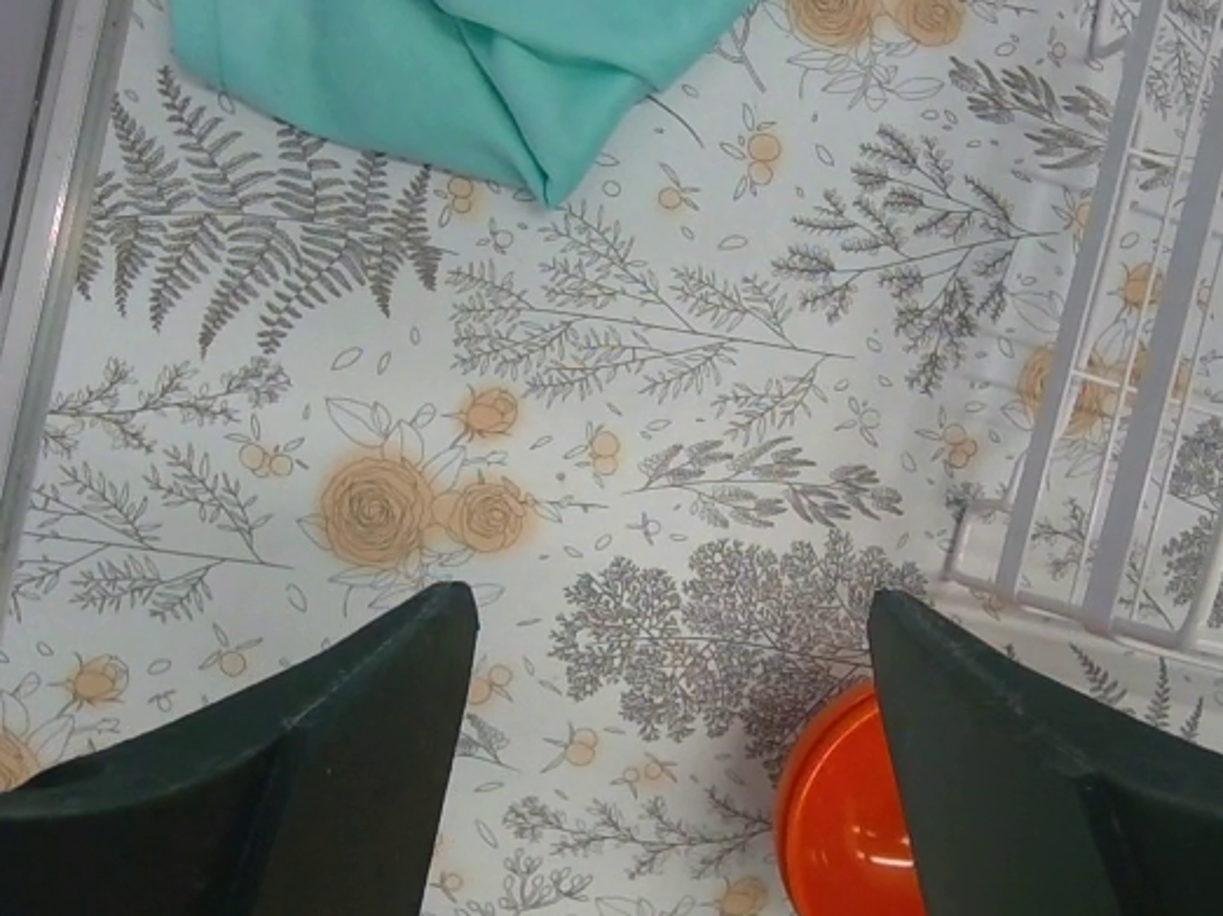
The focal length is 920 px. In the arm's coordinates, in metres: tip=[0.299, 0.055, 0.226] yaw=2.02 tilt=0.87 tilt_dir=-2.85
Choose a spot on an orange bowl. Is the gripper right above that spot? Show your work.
Orange bowl: pixel (839, 816)
Spot straight below the gripper: (580, 530)
Error right in the image ~ 0.087 m
Error up in the image ~ -0.098 m
Image right, in the arm's axes = (cos(yaw), sin(yaw)) = (cos(2.02), sin(2.02)) = (-0.434, 0.901)
Image up, in the arm's axes = (-sin(yaw), cos(yaw)) = (-0.901, -0.434)
Move = error right * image right + error up * image up = 0.087 * (-0.434, 0.901) + (-0.098) * (-0.901, -0.434) = (0.051, 0.121) m
Target = tip + move = (0.299, 0.055) + (0.051, 0.121) = (0.350, 0.176) m
Distance to move = sqrt(0.051**2 + 0.121**2) = 0.131 m
Lined up (within 0.02 m)? 0.131 >= 0.02, so no
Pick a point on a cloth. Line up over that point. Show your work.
Cloth: pixel (486, 52)
Spot straight below the gripper: (580, 530)
Error right in the image ~ -0.035 m
Error up in the image ~ 0.167 m
Image right, in the arm's axes = (cos(yaw), sin(yaw)) = (cos(2.02), sin(2.02)) = (-0.434, 0.901)
Image up, in the arm's axes = (-sin(yaw), cos(yaw)) = (-0.901, -0.434)
Move = error right * image right + error up * image up = -0.035 * (-0.434, 0.901) + 0.167 * (-0.901, -0.434) = (-0.135, -0.104) m
Target = tip + move = (0.299, 0.055) + (-0.135, -0.104) = (0.164, -0.049) m
Distance to move = sqrt((-0.135)**2 + (-0.104)**2) = 0.170 m
Lined up to begin with (within 0.02 m)? 0.170 >= 0.02, so no
